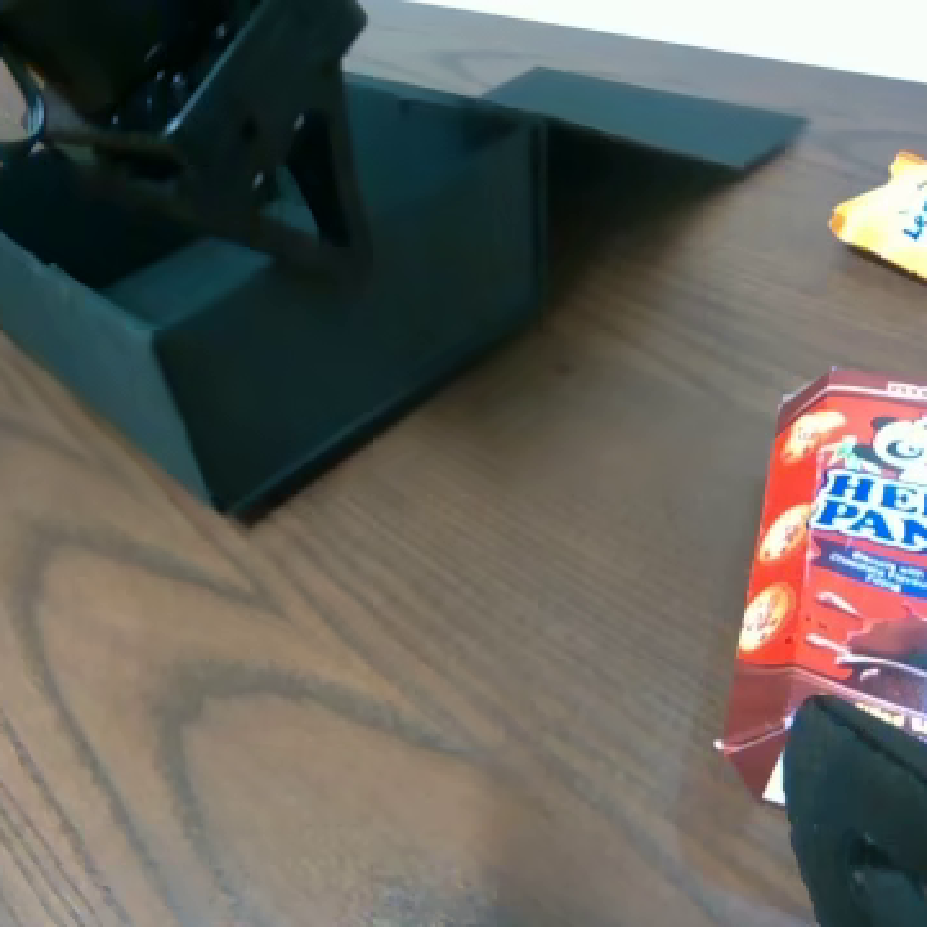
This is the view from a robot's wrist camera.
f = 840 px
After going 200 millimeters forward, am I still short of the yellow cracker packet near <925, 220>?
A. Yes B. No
A

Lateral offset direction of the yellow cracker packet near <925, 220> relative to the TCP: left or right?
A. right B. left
A

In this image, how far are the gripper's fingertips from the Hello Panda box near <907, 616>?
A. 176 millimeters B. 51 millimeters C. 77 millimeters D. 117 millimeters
A

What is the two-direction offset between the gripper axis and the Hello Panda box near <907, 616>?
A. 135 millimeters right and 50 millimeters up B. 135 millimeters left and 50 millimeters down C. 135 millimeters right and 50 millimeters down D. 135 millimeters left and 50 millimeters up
C

